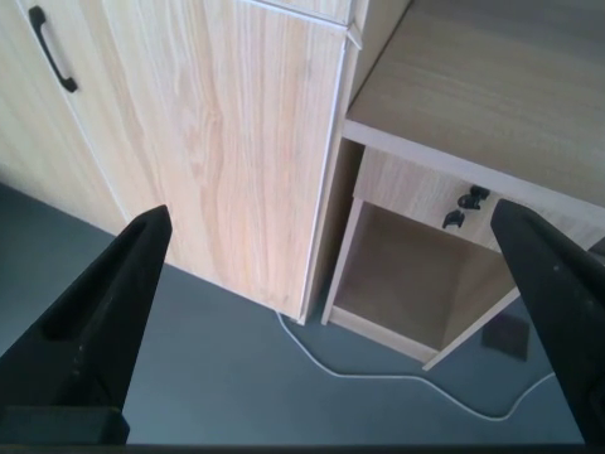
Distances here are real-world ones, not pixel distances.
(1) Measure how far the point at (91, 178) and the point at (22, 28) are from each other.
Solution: 32.0 cm.
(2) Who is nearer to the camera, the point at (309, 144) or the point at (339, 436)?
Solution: The point at (309, 144).
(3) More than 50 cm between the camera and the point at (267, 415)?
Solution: Yes.
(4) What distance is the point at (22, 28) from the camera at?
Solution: 54.9 cm.
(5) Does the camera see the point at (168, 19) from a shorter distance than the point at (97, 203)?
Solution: Yes.
